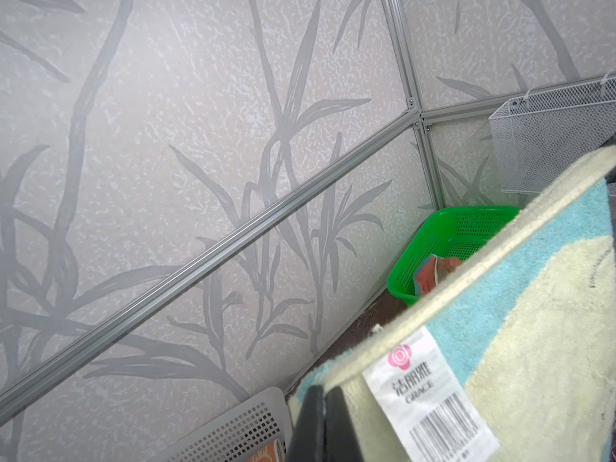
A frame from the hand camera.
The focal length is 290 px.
What's the z-distance of the grey basket at x=227, y=438 from the camera?
Answer: roughly 63.9 centimeters
Would you say the label at x=432, y=411 lies more than 5 centimeters from where the camera is? Yes or no?
Answer: yes
Which of these is closer to the viewer: the green basket at x=411, y=265 or the point at x=36, y=158?
Answer: the point at x=36, y=158
Check: the point at x=13, y=237 nearer than 96 centimeters to camera? Yes or no?
Answer: yes
Is the point at x=107, y=281 nearer than 100 centimeters to the camera or not? Yes or no?
Answer: yes
does the point at x=41, y=220 sit closer to the lens than the point at x=248, y=137 does
Yes or no?
Answer: yes
What's the straight distance from the green basket at x=411, y=265 over to the grey basket at x=227, y=438?
Answer: roughly 59.0 centimeters
Find the distance between the point at x=148, y=269 and the label at x=432, y=411.
Answer: roughly 60.1 centimeters
